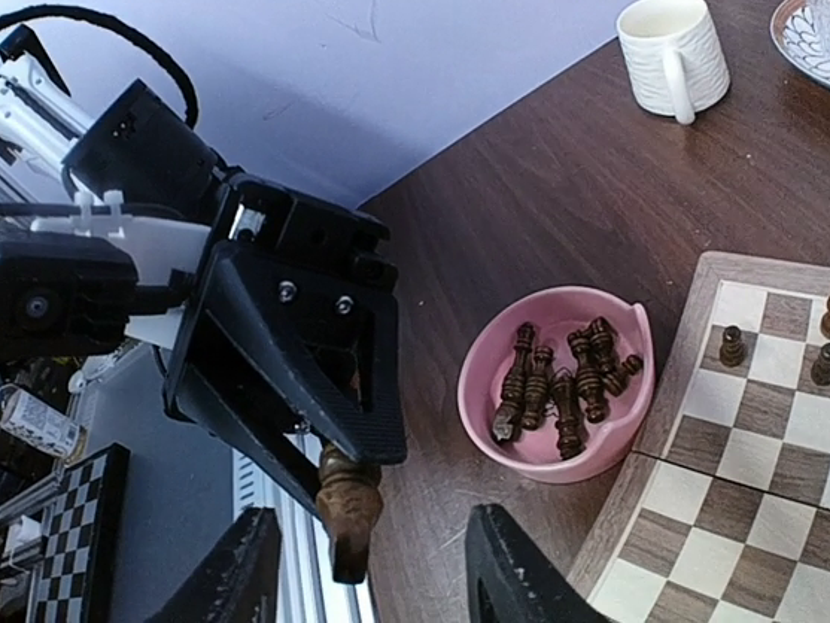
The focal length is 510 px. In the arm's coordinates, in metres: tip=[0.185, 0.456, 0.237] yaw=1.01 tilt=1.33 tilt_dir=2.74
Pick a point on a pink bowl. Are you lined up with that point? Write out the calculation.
Pink bowl: at (581, 461)
Where the gripper would land if it went straight down: (595, 616)
Offset right in the image ≈ 0.019 m, after correcting for the viewing angle (in raw pixels, the point is left of the landing spot)
Offset up in the image ≈ 0.079 m
Image right, in the arm's axes = (cos(yaw), sin(yaw)) = (cos(1.01), sin(1.01)) = (0.532, 0.847)
Image up, in the arm's axes = (-sin(yaw), cos(yaw)) = (-0.847, 0.532)
Move = offset right · image right + offset up · image up = 0.019 · (0.532, 0.847) + 0.079 · (-0.847, 0.532) = (-0.057, 0.058) m
Target = tip + move = (0.185, 0.456) + (-0.057, 0.058) = (0.128, 0.514) m
Distance to move = √((-0.057)² + 0.058²) = 0.081 m
Lined up (within 0.02 m)? 0.081 ≥ 0.02, so no
